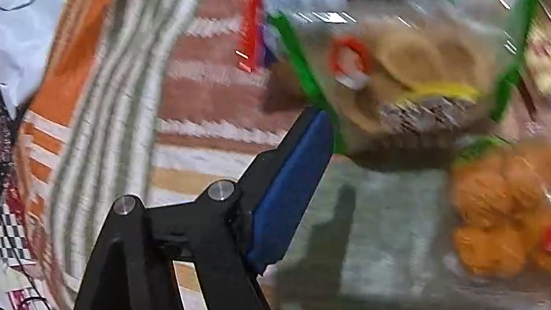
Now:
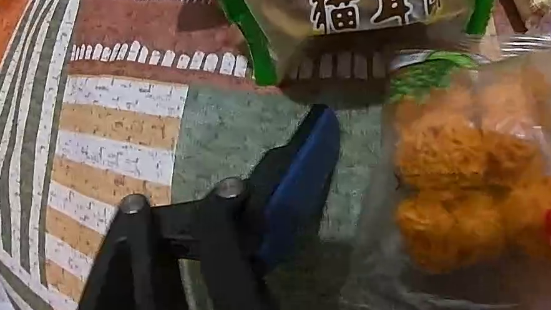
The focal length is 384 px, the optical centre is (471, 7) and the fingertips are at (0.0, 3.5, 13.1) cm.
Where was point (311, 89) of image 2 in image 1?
[376, 158]
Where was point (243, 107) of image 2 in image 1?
[326, 173]
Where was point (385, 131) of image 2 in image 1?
[442, 186]
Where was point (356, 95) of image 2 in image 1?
[410, 161]
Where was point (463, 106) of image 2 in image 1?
[496, 167]
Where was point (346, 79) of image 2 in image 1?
[400, 149]
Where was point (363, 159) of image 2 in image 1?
[418, 206]
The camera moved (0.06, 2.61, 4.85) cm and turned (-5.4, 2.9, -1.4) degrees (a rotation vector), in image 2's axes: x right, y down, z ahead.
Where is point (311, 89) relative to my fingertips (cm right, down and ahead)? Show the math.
Match in image 1: (376, 158)
Lens distortion: too large to triangulate
Depth ≈ 12.3 cm
Right of the camera ≈ -5.6 cm
Down from the camera ≈ 2.8 cm
Offset = (right, down, depth) - fingertips = (-5.6, 2.8, 12.3) - (0.0, 3.5, 13.1) = (-5.6, -0.7, -0.8) cm
Would the fingertips close on that exact spot? no
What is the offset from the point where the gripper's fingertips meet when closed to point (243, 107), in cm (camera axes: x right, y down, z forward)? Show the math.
Match in image 1: (326, 173)
Lens distortion: too large to triangulate
Depth ≈ 11.3 cm
Right of the camera ≈ -7.9 cm
Down from the camera ≈ 3.5 cm
Offset = (right, down, depth) - fingertips = (-7.9, 3.5, 11.3) - (0.0, 3.5, 13.1) = (-7.9, 0.0, -1.8) cm
Would the fingertips close on that exact spot? no
